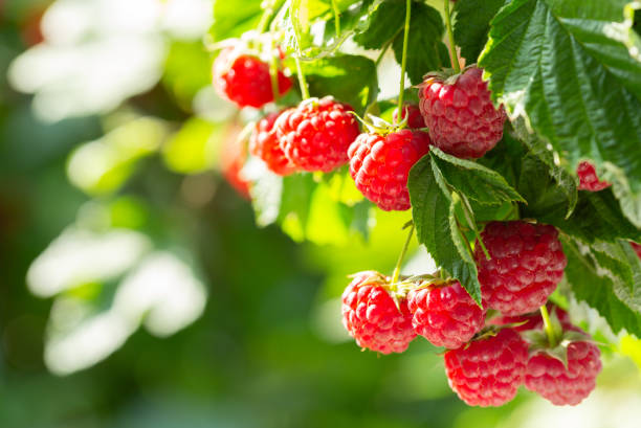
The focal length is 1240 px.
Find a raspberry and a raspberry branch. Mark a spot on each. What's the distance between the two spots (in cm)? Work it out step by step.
Raspberry: pixel (518, 266), depth ≈ 28.4 cm
Raspberry branch: pixel (402, 255), depth ≈ 30.2 cm
Difference in the image plane ≈ 2.6 cm
Depth difference = 30.2 - 28.4 = 1.8 cm
Total distance = sqrt(difference in the image plane^2 + depth difference^2) = sqrt(2.6^2 + 1.8^2) = 3.2 cm
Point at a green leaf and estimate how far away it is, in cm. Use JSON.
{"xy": [440, 225], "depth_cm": 28.0}
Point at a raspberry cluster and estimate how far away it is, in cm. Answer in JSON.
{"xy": [483, 334], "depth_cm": 30.8}
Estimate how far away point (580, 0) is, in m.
0.26
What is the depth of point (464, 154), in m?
0.28
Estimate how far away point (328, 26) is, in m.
0.31
